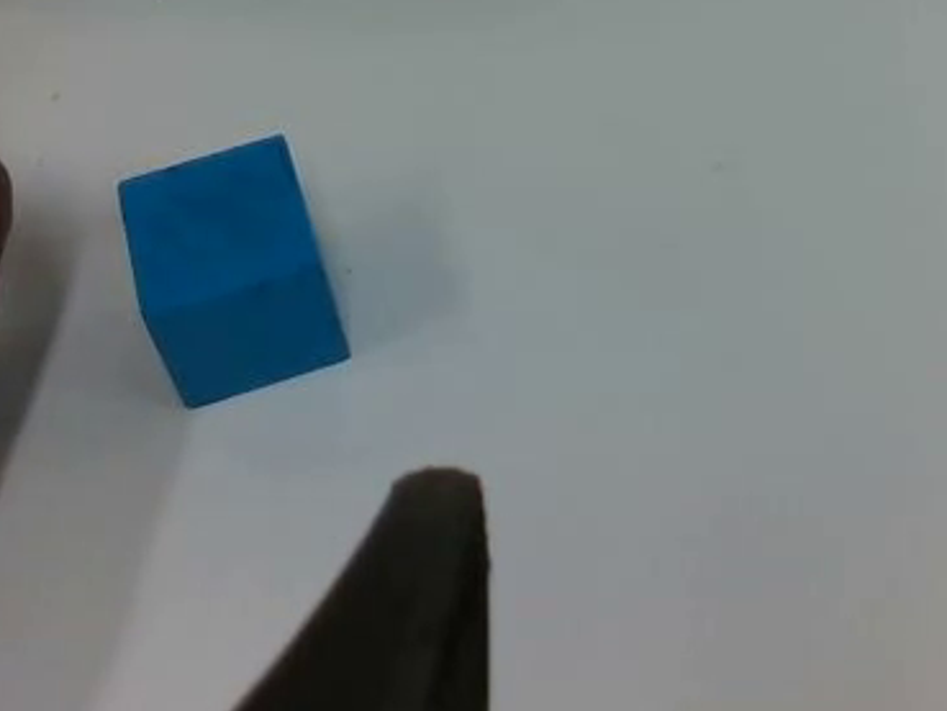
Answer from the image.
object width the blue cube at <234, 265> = 4.8 cm
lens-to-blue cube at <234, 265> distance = 41.8 cm
